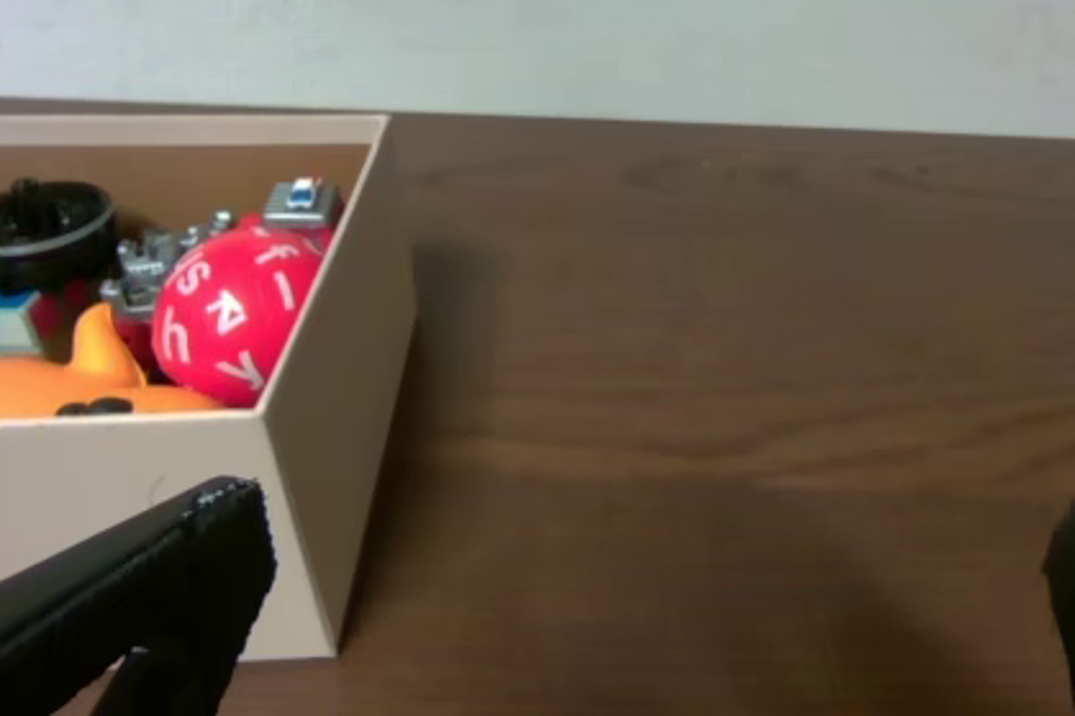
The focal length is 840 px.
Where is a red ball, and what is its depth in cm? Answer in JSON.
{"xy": [234, 291], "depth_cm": 27.3}
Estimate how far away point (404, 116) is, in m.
0.599
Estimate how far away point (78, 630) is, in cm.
6.8
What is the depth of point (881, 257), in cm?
46.4
